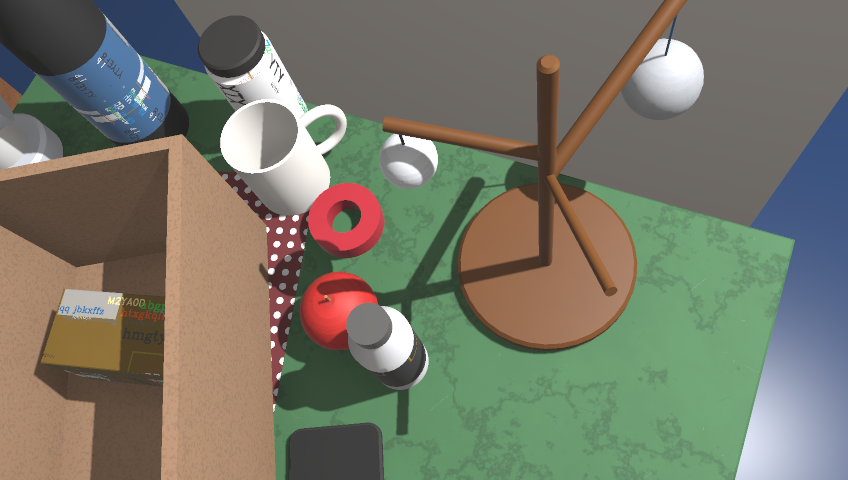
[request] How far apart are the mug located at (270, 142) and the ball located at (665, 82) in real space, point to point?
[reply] Approximately 0.363 metres.
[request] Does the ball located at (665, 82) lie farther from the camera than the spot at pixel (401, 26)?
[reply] No.
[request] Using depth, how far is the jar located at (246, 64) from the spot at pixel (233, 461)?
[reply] Approximately 0.313 metres.
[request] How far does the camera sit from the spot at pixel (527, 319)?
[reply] Approximately 0.579 metres.
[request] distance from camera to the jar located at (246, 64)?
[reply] Approximately 0.580 metres.
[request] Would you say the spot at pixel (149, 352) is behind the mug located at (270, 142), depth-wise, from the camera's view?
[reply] No.
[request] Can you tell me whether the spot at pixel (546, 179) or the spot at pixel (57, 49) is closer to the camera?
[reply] The spot at pixel (546, 179).
